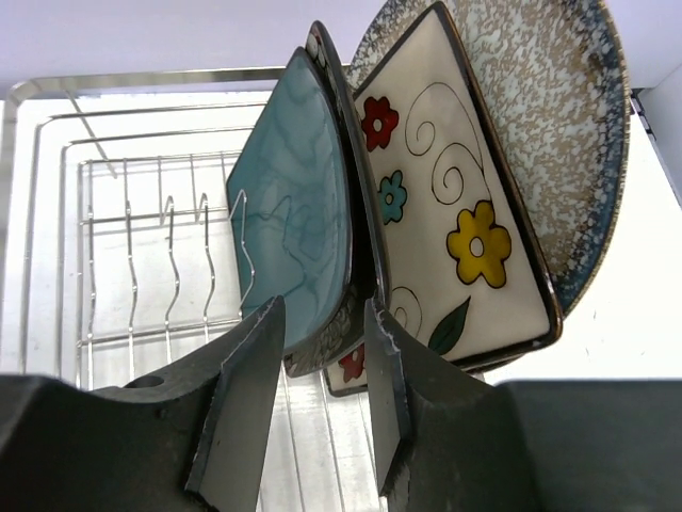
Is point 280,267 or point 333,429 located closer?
point 280,267

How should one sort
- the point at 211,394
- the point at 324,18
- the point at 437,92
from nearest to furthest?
the point at 211,394, the point at 437,92, the point at 324,18

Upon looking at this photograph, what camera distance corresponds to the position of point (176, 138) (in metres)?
0.436

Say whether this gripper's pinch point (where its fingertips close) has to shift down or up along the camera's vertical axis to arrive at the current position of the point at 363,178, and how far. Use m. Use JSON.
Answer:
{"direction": "up", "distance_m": 0.057}

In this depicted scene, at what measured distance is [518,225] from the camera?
0.662 ft

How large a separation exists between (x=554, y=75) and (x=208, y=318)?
1.052 ft

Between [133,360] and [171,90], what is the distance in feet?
0.951

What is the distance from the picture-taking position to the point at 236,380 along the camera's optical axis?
83 mm

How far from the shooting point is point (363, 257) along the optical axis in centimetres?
21.0

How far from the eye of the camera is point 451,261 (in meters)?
0.247

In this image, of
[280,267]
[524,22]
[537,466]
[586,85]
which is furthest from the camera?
[280,267]

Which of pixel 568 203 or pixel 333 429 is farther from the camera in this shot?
pixel 333 429

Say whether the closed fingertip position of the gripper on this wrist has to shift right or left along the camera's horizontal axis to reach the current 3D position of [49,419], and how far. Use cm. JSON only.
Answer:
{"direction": "left", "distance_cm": 1.9}

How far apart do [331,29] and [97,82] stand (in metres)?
0.224

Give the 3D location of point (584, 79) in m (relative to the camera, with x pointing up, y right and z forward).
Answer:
(0.086, 0.115, 0.195)

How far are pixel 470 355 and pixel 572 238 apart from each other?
7.8cm

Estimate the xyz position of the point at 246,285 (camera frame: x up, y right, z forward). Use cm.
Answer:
(-1.9, -7.9, 34.6)

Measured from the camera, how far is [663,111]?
56.3 centimetres

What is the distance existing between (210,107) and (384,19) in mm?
210

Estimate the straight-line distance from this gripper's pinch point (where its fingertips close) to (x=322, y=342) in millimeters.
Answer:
122

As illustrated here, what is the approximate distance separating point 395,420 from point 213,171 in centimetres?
40.5

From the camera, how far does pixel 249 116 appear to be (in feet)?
1.496

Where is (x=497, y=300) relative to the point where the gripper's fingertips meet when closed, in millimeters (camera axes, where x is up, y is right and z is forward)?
(-3, 88, 68)

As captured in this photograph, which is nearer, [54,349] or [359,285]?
[359,285]

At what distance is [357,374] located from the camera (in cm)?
31.3

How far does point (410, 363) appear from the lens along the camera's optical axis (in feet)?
0.289

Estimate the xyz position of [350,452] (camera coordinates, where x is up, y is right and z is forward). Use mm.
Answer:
(-164, 7, 359)
